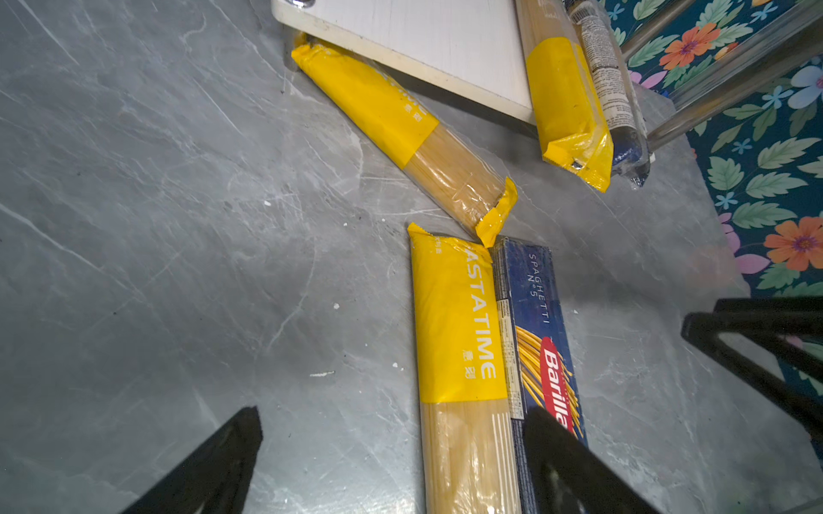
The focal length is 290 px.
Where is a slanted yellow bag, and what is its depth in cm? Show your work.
Location: (407, 132)
Edge pixels: (312, 42), (505, 220)
Span in pixels = sqrt((505 - 312)^2 + (220 - 42)^2) = 263 px
Physical span ≈ 25.5 cm
Depth = focal length * physical span / span in pixels = 290 * 25.5 / 263 = 28.1 cm
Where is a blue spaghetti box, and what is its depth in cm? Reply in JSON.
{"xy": [541, 381], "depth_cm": 25.2}
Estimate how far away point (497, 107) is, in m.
0.324
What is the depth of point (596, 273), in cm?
38.1
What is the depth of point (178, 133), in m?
0.244
